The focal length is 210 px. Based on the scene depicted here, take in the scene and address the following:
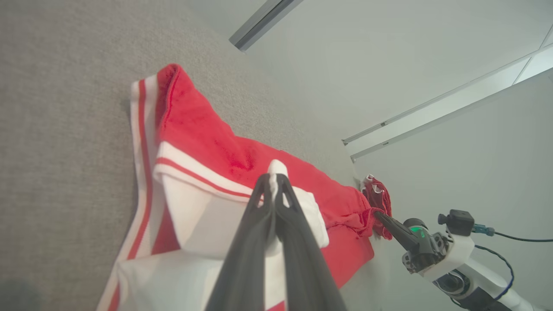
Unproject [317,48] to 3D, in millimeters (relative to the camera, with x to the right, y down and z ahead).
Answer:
(142, -404, 735)

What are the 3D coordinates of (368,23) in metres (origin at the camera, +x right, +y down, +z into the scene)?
(0.304, -0.469, 0.692)

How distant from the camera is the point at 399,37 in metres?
0.764

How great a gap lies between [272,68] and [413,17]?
1.679 ft

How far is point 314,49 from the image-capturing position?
29.07 inches

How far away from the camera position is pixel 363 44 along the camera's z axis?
0.765 meters

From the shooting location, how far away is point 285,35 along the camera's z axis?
0.664 metres

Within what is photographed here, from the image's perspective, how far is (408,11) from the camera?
0.679 m

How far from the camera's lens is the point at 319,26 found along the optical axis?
0.662 metres

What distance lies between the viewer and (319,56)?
77.2cm

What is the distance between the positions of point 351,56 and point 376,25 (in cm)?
12.5

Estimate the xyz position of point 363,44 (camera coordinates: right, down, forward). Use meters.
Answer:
(0.315, -0.437, 0.764)

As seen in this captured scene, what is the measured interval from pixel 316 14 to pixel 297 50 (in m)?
0.125

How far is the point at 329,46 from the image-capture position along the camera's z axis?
0.741m

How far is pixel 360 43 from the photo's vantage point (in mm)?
758
